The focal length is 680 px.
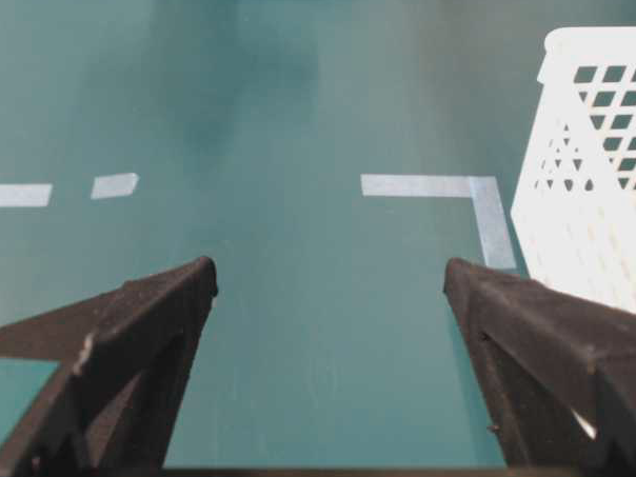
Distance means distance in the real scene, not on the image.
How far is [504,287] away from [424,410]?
0.759 ft

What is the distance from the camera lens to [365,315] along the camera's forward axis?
37.4cm

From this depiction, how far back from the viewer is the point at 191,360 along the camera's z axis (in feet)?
0.462

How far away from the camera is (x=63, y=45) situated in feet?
1.663

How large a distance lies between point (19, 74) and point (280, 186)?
0.214 meters

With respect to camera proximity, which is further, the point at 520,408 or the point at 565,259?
the point at 565,259

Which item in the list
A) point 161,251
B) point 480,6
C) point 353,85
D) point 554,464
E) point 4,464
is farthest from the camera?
point 480,6

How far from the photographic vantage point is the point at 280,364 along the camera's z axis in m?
0.354

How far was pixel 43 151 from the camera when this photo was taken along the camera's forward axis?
441 mm

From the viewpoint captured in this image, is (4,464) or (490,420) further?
(490,420)

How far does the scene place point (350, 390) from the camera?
13.63 inches

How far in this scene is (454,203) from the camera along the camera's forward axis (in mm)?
426

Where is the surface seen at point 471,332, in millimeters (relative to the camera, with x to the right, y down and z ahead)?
(31, 19, 139)

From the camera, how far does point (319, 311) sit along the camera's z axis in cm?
37.5

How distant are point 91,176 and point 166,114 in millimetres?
71

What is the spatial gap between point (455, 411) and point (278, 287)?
4.56 inches

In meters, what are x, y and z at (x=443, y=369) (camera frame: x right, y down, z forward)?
(0.066, 0.068, 0.356)

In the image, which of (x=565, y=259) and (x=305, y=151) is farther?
(x=305, y=151)

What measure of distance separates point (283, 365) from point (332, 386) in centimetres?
2.7

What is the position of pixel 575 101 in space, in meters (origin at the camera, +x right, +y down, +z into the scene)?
(0.117, -0.062, 0.314)

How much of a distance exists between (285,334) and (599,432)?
11.21 inches

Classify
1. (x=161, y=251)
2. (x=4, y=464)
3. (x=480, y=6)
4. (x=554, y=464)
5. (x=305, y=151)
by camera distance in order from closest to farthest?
(x=4, y=464) → (x=554, y=464) → (x=161, y=251) → (x=305, y=151) → (x=480, y=6)

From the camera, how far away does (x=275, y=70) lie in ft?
1.636
